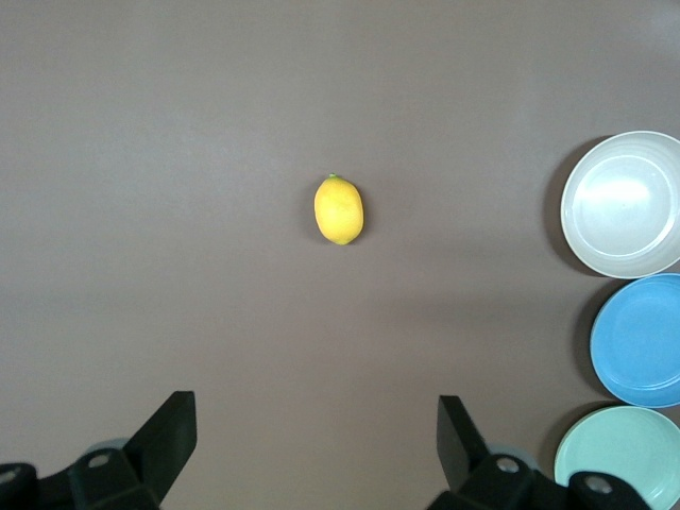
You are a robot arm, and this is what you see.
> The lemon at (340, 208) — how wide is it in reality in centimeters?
6.5
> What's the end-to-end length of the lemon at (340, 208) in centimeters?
9.2
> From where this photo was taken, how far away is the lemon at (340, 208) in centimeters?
52.3
